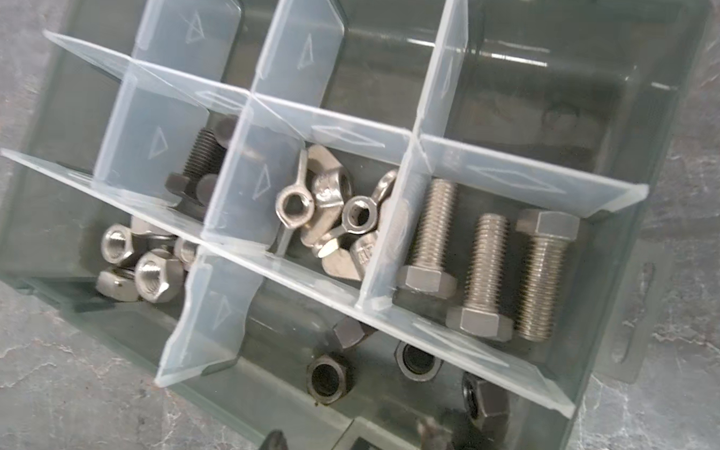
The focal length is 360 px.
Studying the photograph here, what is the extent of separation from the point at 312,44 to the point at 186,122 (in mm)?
89

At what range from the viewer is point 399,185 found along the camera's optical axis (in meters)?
0.129

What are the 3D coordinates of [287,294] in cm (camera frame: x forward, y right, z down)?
(19.8, -4.0, 3.6)

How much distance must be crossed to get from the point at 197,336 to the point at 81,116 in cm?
16.2

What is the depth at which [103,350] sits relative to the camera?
0.767ft

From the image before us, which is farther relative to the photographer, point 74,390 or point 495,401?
point 74,390

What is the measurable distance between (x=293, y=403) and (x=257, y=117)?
0.425 feet

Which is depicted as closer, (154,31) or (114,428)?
(154,31)

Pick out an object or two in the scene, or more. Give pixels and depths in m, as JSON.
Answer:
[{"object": "black screw", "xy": [196, 164], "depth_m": 0.208}]

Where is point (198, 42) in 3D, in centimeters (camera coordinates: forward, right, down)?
(20.7, -9.1, -9.6)

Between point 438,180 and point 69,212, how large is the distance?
0.237m

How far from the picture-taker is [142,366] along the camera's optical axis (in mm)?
163

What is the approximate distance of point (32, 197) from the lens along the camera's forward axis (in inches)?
8.47

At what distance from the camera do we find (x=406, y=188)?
13.6 cm

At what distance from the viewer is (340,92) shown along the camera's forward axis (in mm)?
203

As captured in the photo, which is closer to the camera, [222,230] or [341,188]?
[222,230]

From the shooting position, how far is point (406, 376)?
17.4cm

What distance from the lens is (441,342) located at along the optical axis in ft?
0.431
